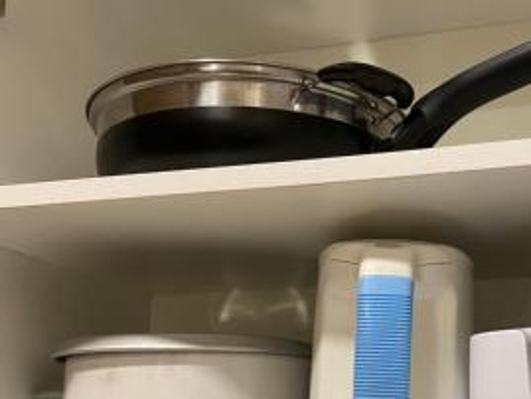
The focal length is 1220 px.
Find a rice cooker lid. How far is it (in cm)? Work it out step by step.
Position in the image: (182, 346)
Edges: (54, 354), (308, 346)
Size in the image = √((308 - 54)² + (354 - 346)²) = 254 px
True size ≈ 20.3 cm
Depth = focal length · true size / size in the image = 1220 · 20.3 / 254 = 97.5 cm
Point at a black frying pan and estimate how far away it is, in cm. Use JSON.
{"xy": [304, 107], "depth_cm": 96.2}
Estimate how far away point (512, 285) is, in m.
1.197
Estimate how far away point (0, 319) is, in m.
1.009
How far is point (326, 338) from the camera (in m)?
0.961
